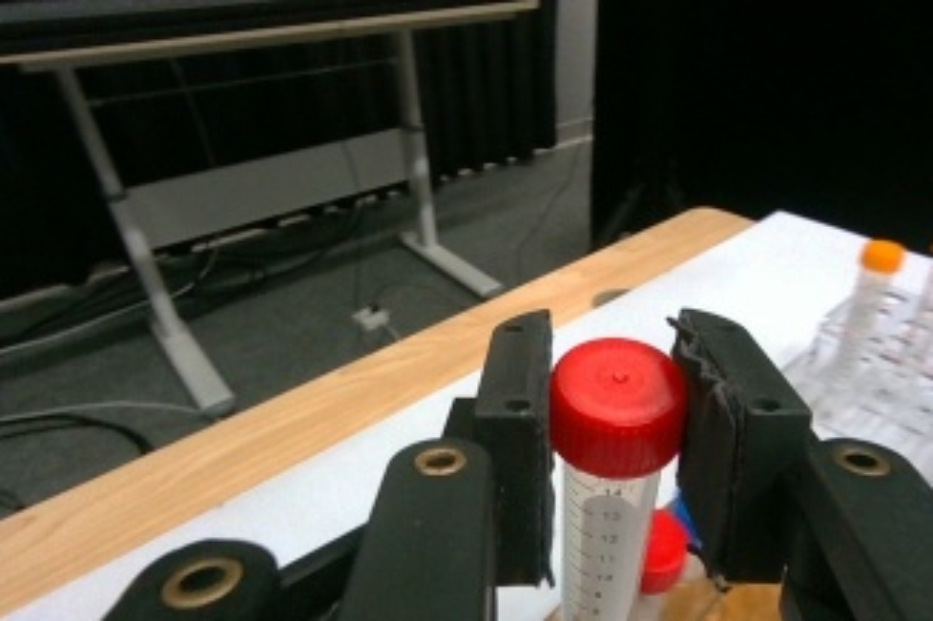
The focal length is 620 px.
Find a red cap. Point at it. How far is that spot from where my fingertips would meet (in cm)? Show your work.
Where the fingertips would meet: at (608, 385), depth ≈ 11.4 cm
Red cap: at (668, 536), depth ≈ 16.6 cm
Forward = object depth − fingertip depth = 16.6 − 11.4 = 5.2 cm
Right of the fingertips ≈ 2.1 cm
Down from the fingertips ≈ 4.4 cm
Total distance = √(forward² + right² + down²) = √(5.2² + 2.1² + 4.4²) = 7.1 cm
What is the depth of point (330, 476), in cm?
36.1
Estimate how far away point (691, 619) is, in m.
0.197
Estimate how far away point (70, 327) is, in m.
1.597
